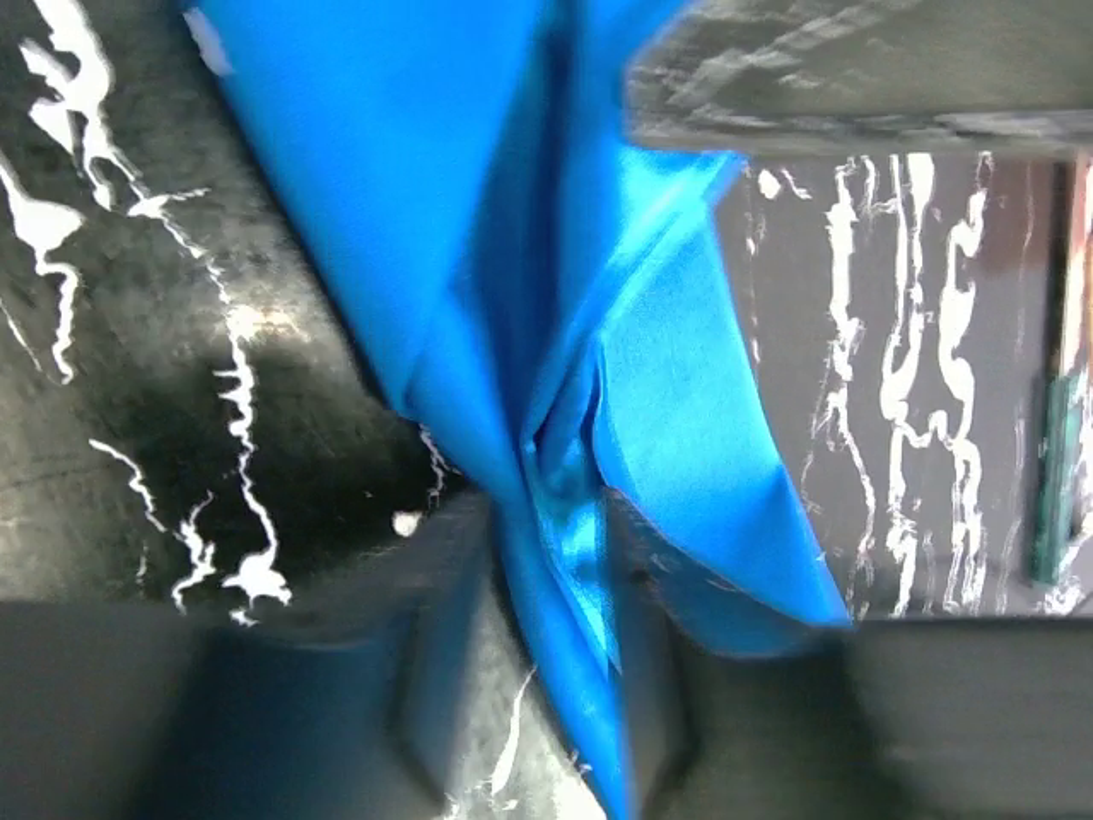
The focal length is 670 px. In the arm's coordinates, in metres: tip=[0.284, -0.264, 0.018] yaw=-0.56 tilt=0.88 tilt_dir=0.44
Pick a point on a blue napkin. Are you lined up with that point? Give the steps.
Blue napkin: at (521, 272)
Going straight down, the gripper lands at: (540, 502)
Error right in the picture ≈ -0.011 m
Error up in the picture ≈ 0.050 m
Picture right, in the arm's axes = (cos(yaw), sin(yaw)) = (cos(-0.56), sin(-0.56)) = (0.847, -0.531)
Picture up, in the arm's axes = (-sin(yaw), cos(yaw)) = (0.531, 0.847)
Move = error right * picture right + error up * picture up = -0.011 * (0.847, -0.531) + 0.050 * (0.531, 0.847) = (0.017, 0.048) m
Target = tip + move = (0.284, -0.264) + (0.017, 0.048) = (0.301, -0.216) m
Distance to move = sqrt(0.017^2 + 0.048^2) = 0.051 m
Lined up (within 0.02 m)? 0.051 >= 0.02, so no
